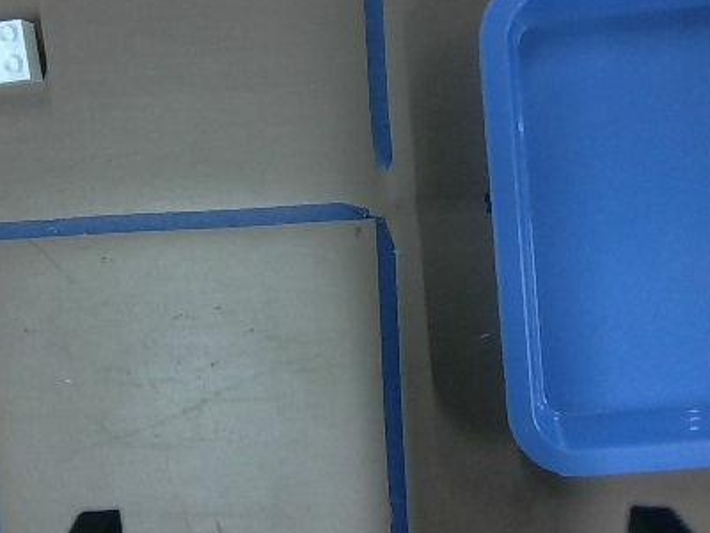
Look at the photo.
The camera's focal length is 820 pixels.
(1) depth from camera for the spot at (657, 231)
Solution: 459 mm.
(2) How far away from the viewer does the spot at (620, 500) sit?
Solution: 485 mm.
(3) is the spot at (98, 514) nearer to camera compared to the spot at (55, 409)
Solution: Yes.
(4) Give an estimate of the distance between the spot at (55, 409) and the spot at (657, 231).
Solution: 355 mm.
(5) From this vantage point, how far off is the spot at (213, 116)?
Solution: 450 mm.
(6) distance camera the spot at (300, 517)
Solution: 487 mm.
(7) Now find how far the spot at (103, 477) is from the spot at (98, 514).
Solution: 367 mm.
